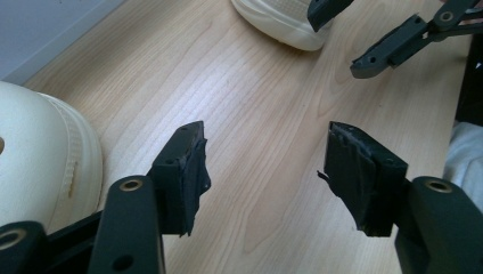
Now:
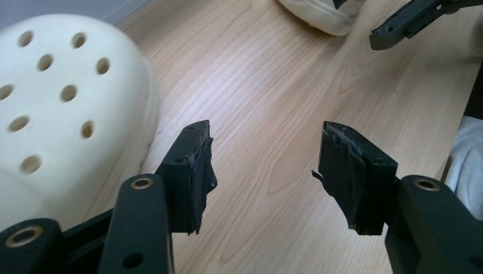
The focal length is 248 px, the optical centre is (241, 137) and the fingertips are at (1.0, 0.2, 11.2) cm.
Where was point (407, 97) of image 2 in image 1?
[393, 111]
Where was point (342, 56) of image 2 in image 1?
[318, 73]
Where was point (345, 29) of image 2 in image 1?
[319, 42]
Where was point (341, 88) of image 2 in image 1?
[320, 110]
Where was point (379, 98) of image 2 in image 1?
[364, 115]
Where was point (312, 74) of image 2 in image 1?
[287, 97]
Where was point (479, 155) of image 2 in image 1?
[480, 168]
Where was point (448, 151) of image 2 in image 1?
[444, 165]
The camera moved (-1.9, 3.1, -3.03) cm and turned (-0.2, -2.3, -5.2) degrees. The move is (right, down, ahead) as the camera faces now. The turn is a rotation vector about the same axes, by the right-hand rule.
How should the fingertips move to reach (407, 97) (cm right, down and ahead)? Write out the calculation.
In image 1: (393, 111)
Lens distortion: small
Corrected for the turn = (393, 111) rotated by (0.2, 2.3, 5.2) degrees = (409, 124)
Disparity in y = 124 - 97 = 27 px
Pixels from centre = 124 - 137 = -13 px
Depth = (focal length × move down - pixels from centre × move ahead) / disparity = (248 × 3.1 - (-13) × (-3.03)) / 27 = (768.8 - 39.39) / 27 = 729.41 / 27 = 27.0 cm
Right of the camera = (x - centre x) × depth / focal length = (407 - 241) × 27.0 / 248 = 18.1 cm
Down from the camera = (y - centre y) × depth / focal length = (97 - 137) × 27.0 / 248 = -4.4 cm
From the fingertips = (right, down, depth) - fingertips = (18.1, -4.4, 27.0) - (1.0, 0.2, 11.2) = (17.1, -4.6, 15.8) cm
If I closed now, would that point be between the fingertips? no
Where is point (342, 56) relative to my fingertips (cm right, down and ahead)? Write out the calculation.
In image 1: (318, 73)
Lens distortion: small
Corrected for the turn = (318, 73) rotated by (0.2, 2.3, 5.2) degrees = (335, 79)
Disparity in y = 79 - 56 = 23 px
Pixels from centre = 79 - 137 = -58 px
Depth = (focal length × move down - pixels from centre × move ahead) / disparity = (248 × 3.1 - (-58) × (-3.03)) / 23 = (768.8 - 175.74) / 23 = 593.06 / 23 = 25.8 cm
Right of the camera = (x - centre x) × depth / focal length = (342 - 241) × 25.8 / 248 = 10.5 cm
Down from the camera = (y - centre y) × depth / focal length = (56 - 137) × 25.8 / 248 = -8.4 cm
From the fingertips = (right, down, depth) - fingertips = (10.5, -8.4, 25.8) - (1.0, 0.2, 11.2) = (9.5, -8.6, 14.6) cm
If I closed now, would that point be between the fingertips? no
